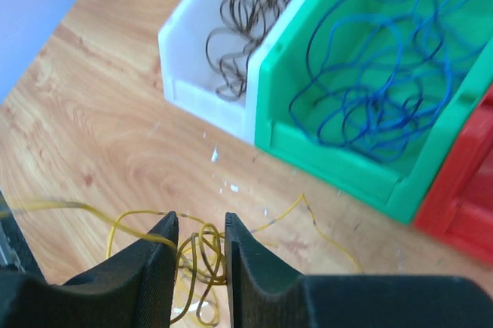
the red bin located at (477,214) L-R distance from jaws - Right 13.6 cm.
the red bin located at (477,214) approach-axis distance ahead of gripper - 0.9 cm.
